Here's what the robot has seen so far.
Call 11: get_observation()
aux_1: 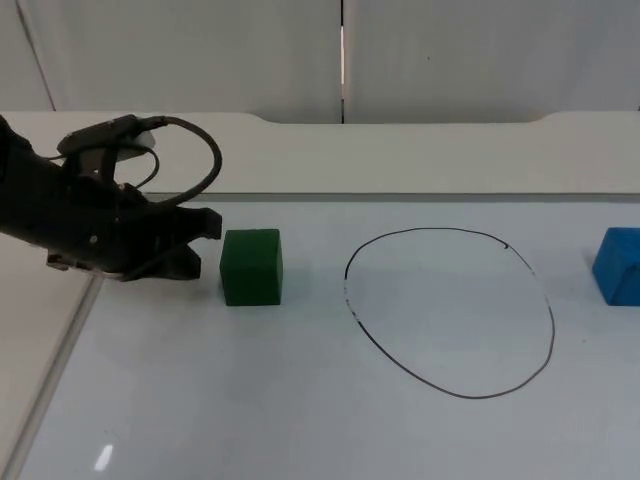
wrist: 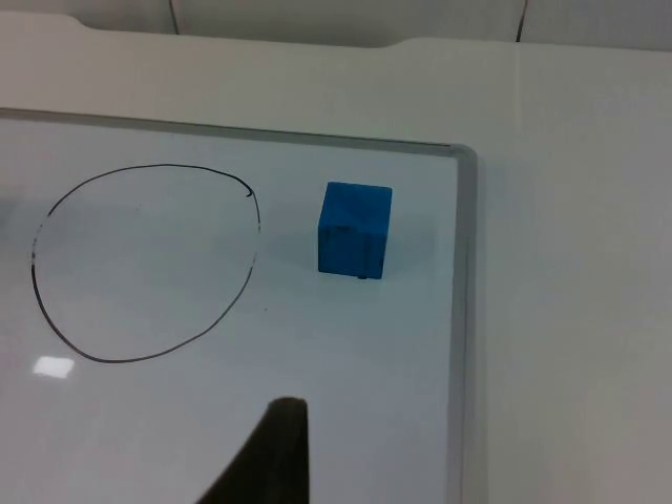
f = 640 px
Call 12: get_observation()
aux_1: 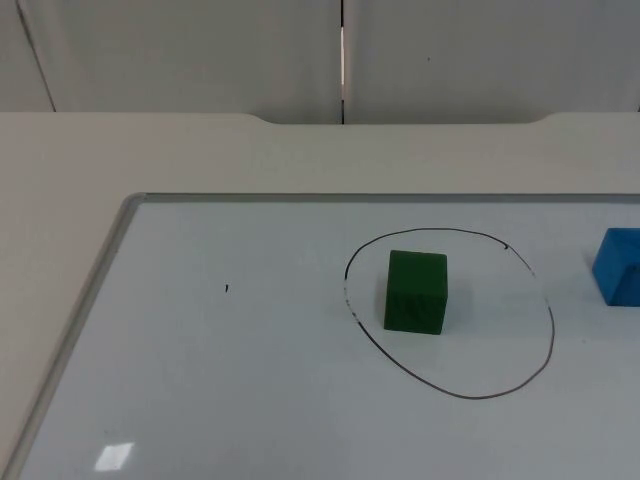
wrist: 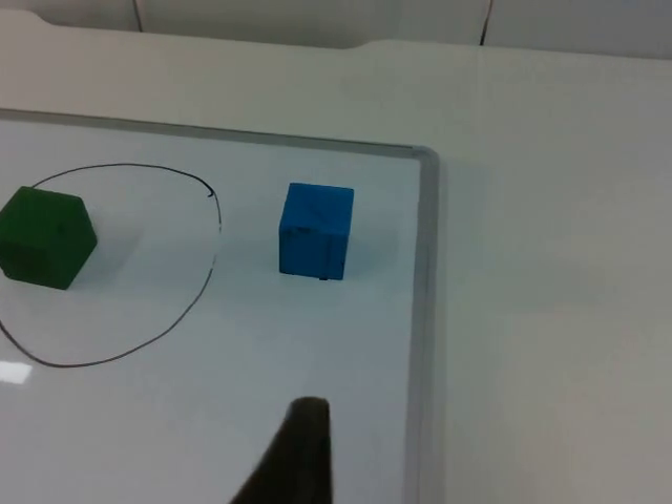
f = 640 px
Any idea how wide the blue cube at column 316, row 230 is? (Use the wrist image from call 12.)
Roughly 4.9 cm.

